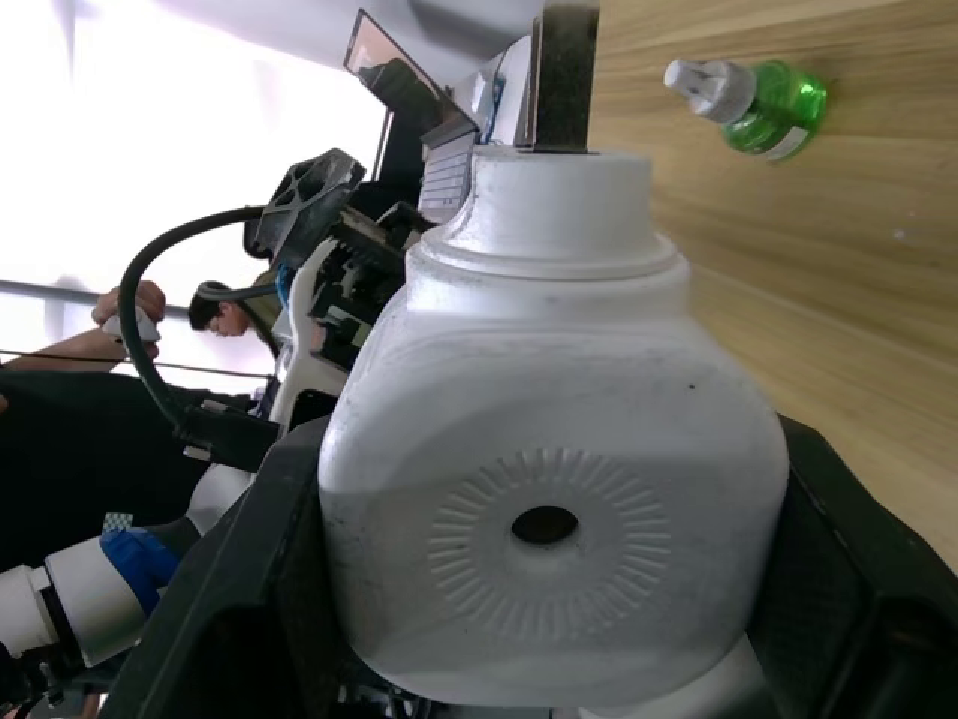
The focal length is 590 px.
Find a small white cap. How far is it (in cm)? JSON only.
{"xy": [720, 86], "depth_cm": 27.9}
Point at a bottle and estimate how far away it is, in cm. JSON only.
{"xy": [767, 105], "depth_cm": 28.5}
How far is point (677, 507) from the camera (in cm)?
6.7
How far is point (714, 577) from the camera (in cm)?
7.2
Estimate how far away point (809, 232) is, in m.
0.283
